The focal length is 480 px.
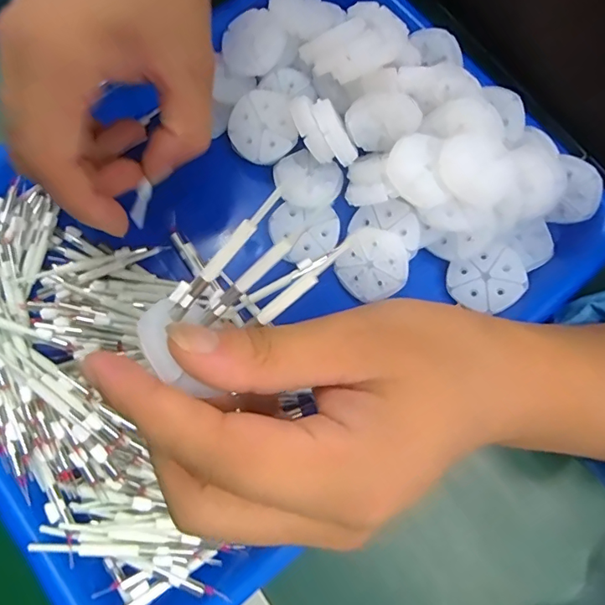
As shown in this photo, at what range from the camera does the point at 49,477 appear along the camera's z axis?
0.719 feet

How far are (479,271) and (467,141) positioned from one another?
70mm

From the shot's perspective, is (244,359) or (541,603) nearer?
(244,359)

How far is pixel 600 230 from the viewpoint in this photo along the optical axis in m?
0.264

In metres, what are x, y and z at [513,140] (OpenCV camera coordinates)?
(0.111, -0.087, 0.257)

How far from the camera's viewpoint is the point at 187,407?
0.139 metres

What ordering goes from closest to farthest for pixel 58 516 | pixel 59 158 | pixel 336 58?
pixel 59 158
pixel 58 516
pixel 336 58

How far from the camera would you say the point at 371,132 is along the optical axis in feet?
0.837

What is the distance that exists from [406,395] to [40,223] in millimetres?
208

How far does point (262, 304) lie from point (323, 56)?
13.6 centimetres

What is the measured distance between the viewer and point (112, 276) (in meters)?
0.244

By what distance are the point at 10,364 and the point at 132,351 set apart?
0.186 feet

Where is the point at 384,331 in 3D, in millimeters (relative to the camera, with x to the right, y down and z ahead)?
(26, 9, 161)

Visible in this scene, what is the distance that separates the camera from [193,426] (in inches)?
5.35

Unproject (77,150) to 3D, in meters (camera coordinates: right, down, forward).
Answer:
(-0.090, -0.061, 0.181)

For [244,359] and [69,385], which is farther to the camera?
[69,385]

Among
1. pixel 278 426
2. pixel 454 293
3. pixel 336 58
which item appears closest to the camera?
pixel 278 426

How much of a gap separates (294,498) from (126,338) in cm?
13.1

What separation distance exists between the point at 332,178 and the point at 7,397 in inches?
7.70

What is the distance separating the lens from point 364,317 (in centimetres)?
16.4

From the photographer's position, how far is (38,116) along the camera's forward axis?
17.0 cm

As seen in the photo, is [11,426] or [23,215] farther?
[23,215]

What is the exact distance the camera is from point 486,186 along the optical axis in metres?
0.237
